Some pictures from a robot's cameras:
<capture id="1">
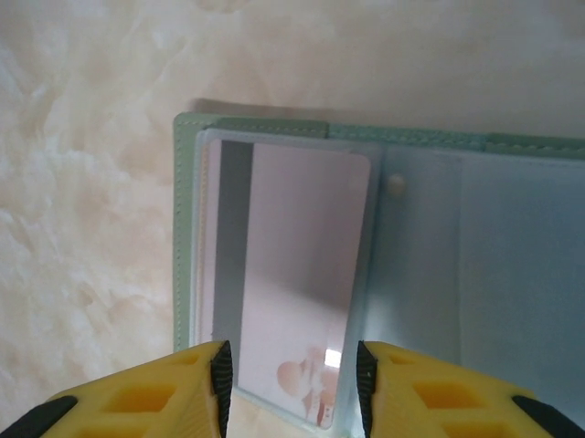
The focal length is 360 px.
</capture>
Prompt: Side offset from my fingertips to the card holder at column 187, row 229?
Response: 4.2 cm to the left

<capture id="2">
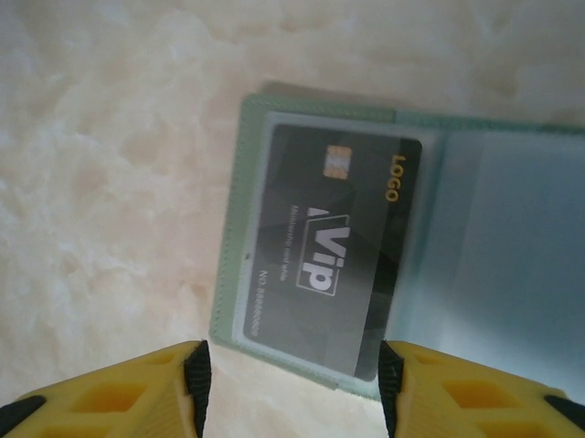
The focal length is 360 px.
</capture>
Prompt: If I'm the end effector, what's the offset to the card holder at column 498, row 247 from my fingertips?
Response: 6.1 cm to the right; 2.0 cm up; 2.3 cm forward

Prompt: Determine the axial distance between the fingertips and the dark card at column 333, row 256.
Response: ~4.1 cm

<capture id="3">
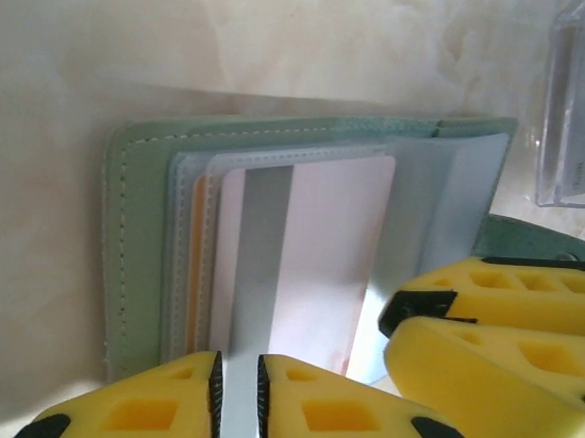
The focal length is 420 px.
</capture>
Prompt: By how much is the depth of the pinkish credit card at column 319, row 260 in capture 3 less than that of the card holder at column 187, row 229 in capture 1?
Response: 4.0 cm

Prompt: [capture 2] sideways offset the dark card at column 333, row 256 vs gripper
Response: 1.4 cm to the right

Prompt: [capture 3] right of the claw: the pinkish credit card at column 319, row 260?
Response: yes

